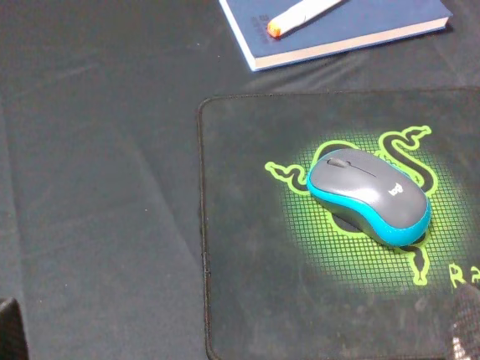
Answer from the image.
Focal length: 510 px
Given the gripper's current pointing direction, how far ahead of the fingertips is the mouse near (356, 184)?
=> 24.2 cm
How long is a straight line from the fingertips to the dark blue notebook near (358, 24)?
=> 44.7 cm
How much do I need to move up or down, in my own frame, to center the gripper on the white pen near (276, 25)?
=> up by 4.2 cm
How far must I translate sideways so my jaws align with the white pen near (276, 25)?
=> right by 5.4 cm
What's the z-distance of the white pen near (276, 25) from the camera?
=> 47.6 cm
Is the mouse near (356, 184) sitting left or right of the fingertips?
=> right
